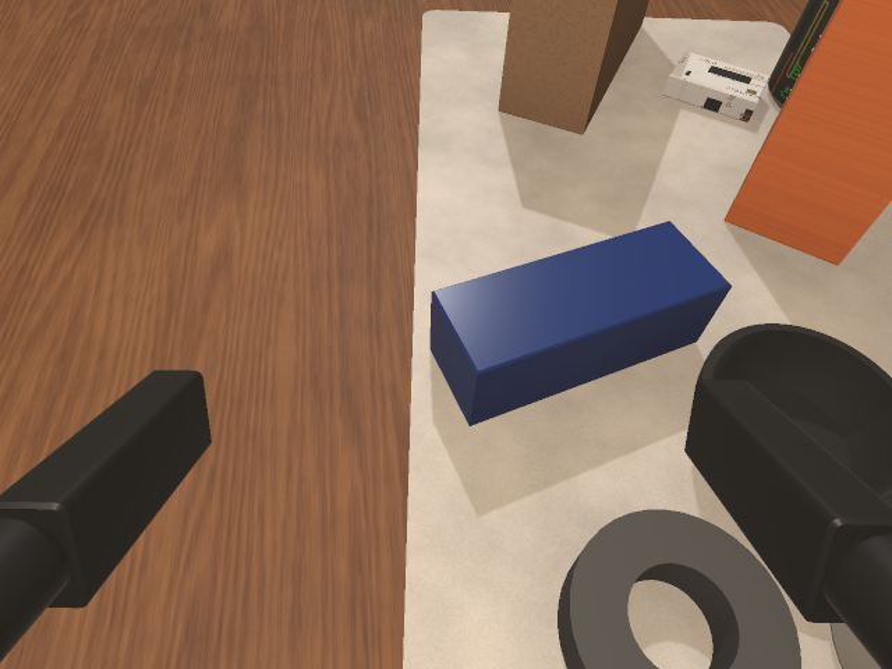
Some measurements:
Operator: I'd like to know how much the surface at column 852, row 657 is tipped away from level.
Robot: 90°
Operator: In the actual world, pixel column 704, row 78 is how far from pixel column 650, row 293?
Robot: 0.221 m
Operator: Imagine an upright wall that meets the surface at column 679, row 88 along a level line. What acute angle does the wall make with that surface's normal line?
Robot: 90°
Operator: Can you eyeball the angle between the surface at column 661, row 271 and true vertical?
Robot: 90°
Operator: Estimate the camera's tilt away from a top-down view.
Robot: 37°
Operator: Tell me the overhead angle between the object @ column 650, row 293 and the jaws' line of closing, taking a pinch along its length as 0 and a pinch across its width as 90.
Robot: 24°
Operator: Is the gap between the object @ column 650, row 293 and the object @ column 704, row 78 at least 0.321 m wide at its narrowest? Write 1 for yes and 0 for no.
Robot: 0
